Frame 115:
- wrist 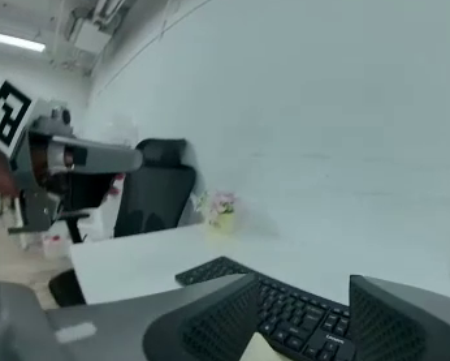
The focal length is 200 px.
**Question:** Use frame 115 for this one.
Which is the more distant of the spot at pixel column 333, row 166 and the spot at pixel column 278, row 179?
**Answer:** The spot at pixel column 278, row 179

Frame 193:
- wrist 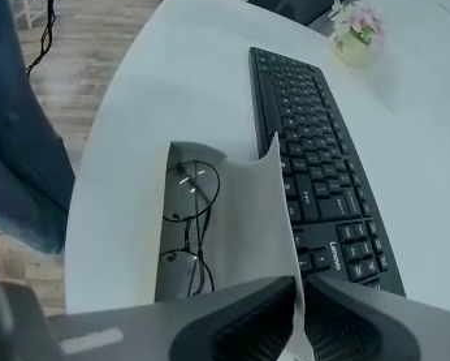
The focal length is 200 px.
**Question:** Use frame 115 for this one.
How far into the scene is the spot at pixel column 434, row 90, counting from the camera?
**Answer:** Roughly 12.2 in

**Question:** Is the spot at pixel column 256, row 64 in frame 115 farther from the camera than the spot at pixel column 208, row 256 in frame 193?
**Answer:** Yes

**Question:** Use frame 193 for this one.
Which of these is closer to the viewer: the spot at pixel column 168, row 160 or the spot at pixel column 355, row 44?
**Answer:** The spot at pixel column 168, row 160

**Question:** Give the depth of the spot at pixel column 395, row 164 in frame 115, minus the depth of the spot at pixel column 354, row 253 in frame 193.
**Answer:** 10.1 in

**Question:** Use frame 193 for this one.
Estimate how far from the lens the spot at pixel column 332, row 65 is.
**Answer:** Roughly 15.4 in

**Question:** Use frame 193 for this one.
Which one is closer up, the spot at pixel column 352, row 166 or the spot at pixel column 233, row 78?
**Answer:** The spot at pixel column 352, row 166

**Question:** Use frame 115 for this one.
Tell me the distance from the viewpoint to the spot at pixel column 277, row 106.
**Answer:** Roughly 28.2 in

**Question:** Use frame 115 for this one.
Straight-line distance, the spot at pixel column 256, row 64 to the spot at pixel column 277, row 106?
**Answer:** Roughly 9.9 in

